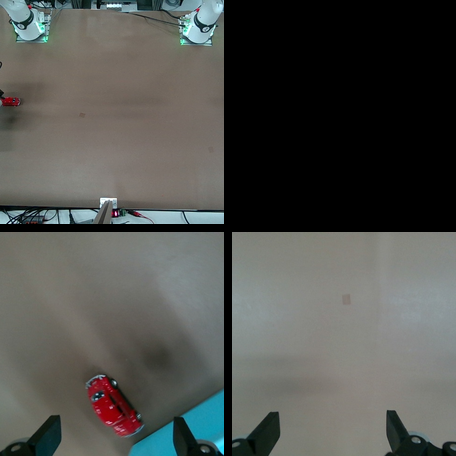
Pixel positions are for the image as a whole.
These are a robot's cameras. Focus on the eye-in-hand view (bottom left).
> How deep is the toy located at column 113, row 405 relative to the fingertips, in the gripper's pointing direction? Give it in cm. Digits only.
11.2
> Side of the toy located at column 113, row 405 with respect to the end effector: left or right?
left
